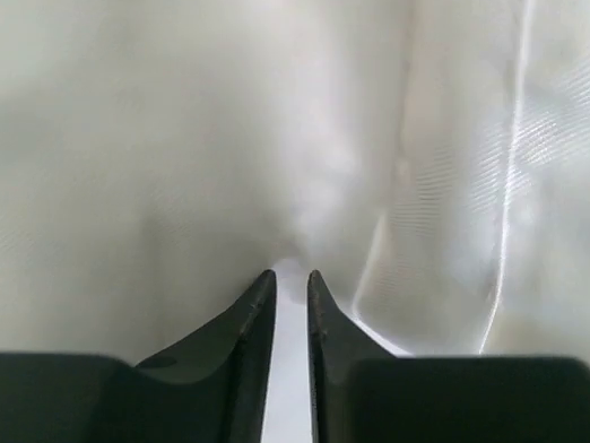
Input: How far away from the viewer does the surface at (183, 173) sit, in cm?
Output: approximately 13.5 cm
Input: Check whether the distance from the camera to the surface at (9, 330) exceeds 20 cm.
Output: no
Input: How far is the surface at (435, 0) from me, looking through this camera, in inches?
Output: approximately 6.0 in
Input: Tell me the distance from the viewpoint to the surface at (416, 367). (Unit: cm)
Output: approximately 3.3 cm
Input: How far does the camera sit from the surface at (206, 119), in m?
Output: approximately 0.132 m
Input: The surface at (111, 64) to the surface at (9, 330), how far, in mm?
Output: approximately 77 mm
